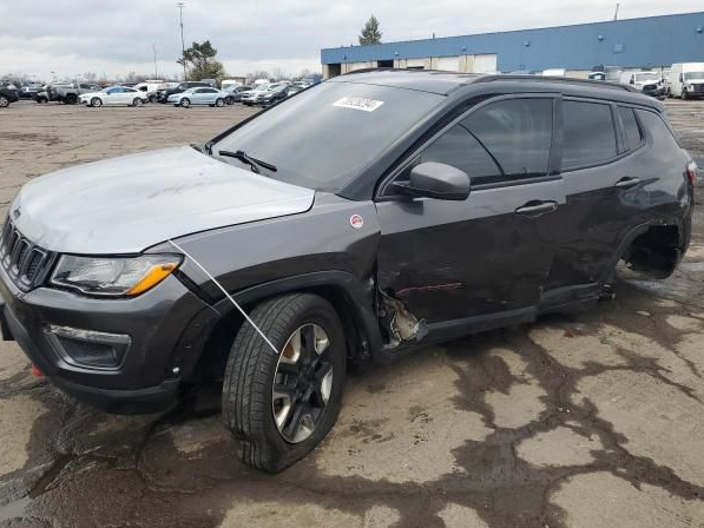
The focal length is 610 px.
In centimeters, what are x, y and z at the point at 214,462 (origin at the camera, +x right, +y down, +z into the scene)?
(-62, 89, 274)

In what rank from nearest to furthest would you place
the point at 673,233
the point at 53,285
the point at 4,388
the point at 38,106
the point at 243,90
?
1. the point at 53,285
2. the point at 4,388
3. the point at 673,233
4. the point at 38,106
5. the point at 243,90

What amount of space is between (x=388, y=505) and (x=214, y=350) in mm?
977

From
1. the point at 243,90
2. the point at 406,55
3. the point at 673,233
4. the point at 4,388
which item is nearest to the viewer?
the point at 4,388

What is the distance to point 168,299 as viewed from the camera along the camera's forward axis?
232cm

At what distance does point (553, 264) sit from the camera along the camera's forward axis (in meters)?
3.64

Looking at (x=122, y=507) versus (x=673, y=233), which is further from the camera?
(x=673, y=233)

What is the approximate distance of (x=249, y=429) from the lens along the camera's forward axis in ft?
8.05

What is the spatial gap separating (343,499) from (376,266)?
1029 millimetres

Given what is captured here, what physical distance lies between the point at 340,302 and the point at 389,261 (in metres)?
0.31

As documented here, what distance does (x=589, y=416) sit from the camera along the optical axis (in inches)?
126

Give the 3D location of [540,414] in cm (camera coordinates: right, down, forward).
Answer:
(98, 78, 320)

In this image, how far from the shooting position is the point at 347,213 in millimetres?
2786

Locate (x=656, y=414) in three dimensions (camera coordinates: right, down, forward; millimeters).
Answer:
(1602, 792, 3230)

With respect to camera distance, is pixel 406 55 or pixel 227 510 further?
pixel 406 55

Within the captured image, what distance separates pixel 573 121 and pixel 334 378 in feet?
7.26

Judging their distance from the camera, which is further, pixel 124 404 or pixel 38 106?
pixel 38 106

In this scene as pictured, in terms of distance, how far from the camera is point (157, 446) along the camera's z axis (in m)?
2.85

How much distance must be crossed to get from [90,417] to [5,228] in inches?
40.4

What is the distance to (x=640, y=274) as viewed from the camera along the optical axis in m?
5.22

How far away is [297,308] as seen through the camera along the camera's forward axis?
8.42 feet

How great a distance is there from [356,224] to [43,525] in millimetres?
1744

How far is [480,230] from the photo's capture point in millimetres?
3206
